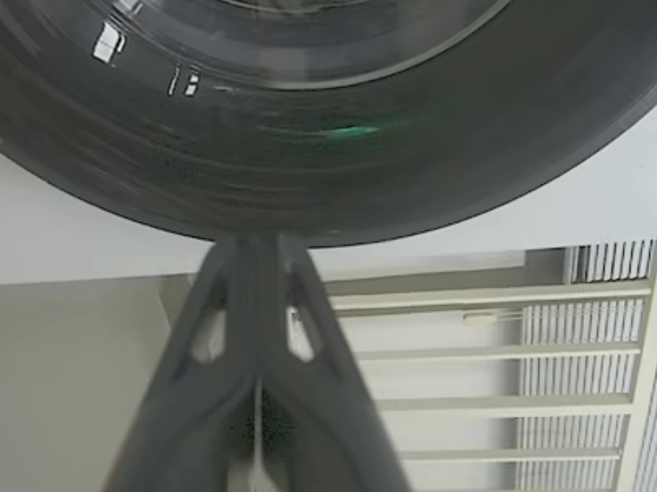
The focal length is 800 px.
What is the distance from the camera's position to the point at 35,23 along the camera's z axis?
39.7cm

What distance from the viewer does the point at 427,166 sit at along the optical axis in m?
0.446

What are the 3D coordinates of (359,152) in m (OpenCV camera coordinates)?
(0.017, -0.052, 0.447)

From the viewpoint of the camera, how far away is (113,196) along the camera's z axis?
0.445 m

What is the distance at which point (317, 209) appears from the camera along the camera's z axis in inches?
18.09

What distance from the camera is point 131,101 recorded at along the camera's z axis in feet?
1.410

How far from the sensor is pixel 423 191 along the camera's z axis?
45.2 centimetres

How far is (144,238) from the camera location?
52.8 cm

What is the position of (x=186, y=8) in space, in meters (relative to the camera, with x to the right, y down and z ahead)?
(-0.082, -0.135, 0.441)

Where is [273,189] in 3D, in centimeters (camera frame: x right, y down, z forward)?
(-3.2, -3.2, 45.6)

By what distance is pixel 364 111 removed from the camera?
0.440 m

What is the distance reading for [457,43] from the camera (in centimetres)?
42.6
